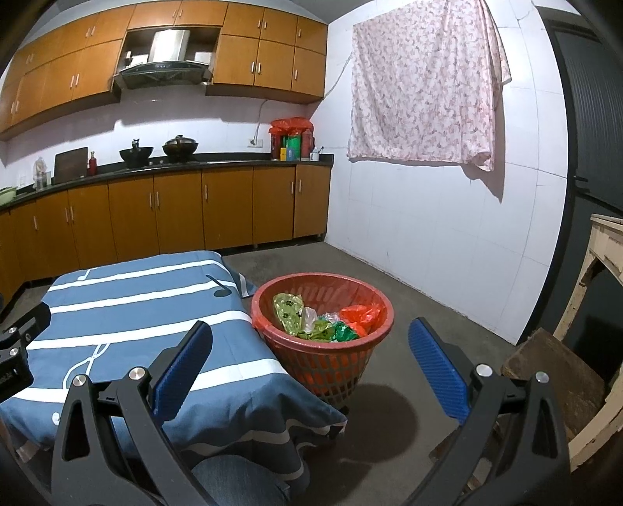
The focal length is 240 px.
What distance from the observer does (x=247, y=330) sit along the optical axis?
37.4 centimetres

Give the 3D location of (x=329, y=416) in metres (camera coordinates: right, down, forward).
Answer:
(0.032, 0.280, 0.344)

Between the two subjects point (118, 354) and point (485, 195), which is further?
point (485, 195)

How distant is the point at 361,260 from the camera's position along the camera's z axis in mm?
2022

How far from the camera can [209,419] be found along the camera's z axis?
21.6 cm

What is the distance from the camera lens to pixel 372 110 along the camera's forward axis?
5.220 ft

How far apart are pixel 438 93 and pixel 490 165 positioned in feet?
1.948

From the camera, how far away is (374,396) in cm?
76.2

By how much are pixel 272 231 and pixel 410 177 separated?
4.051 feet

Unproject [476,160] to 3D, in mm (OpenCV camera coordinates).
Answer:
(867, -493, 976)

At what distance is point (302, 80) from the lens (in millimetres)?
1892

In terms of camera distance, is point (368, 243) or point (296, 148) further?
point (296, 148)

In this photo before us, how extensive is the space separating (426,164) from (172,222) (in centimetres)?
184.3

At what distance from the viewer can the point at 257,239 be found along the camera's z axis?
6.734ft

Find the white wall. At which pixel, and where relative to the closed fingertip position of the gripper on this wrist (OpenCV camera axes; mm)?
(436, 234), offset (785, -160, 1237)

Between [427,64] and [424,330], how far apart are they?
1739 mm

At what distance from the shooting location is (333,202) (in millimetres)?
2225

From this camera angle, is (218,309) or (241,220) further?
(241,220)

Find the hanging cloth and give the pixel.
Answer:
[423,82]
